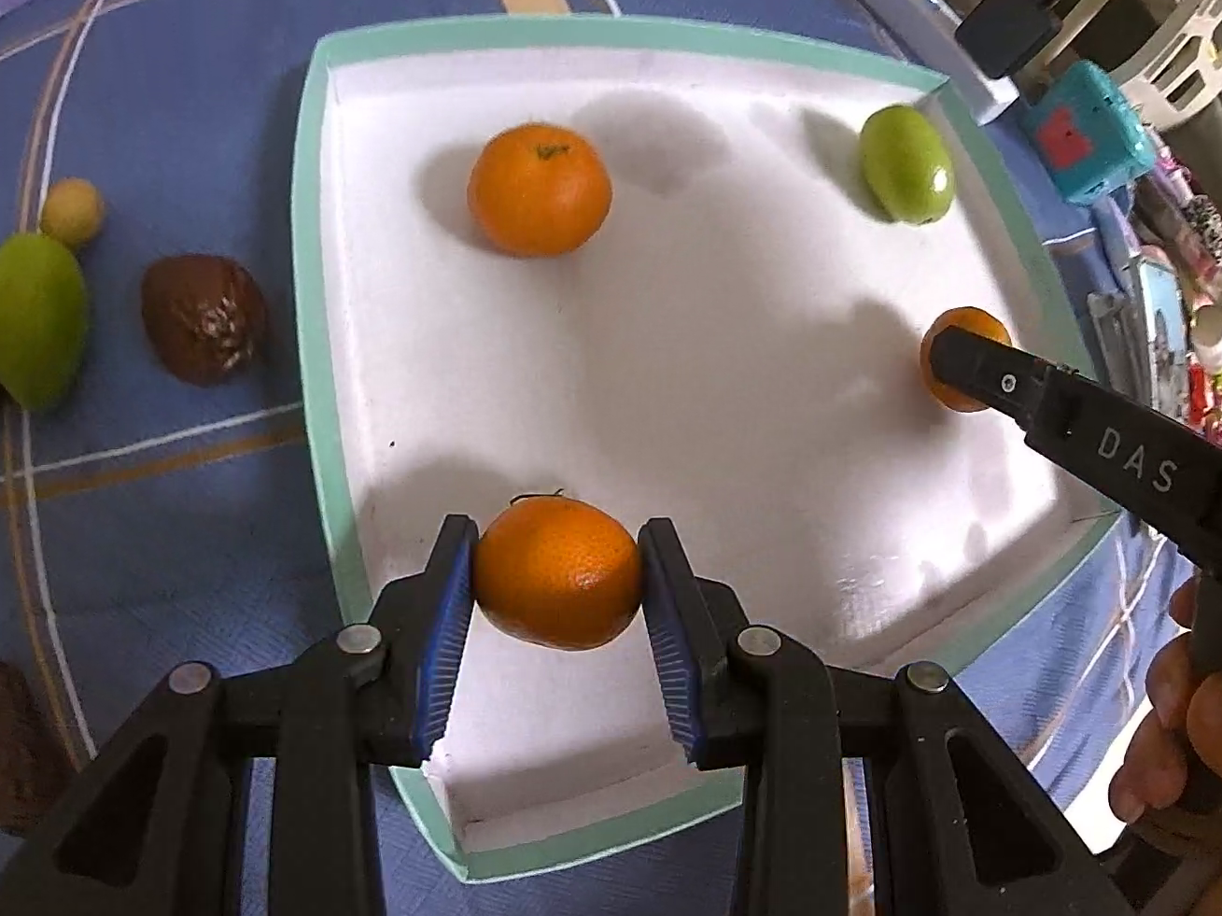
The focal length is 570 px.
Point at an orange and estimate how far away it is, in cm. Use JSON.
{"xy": [559, 576], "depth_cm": 9.6}
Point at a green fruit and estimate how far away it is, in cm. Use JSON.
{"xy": [906, 162], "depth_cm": 17.4}
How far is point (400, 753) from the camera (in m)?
0.06
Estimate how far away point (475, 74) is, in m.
0.17
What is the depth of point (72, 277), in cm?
12.0
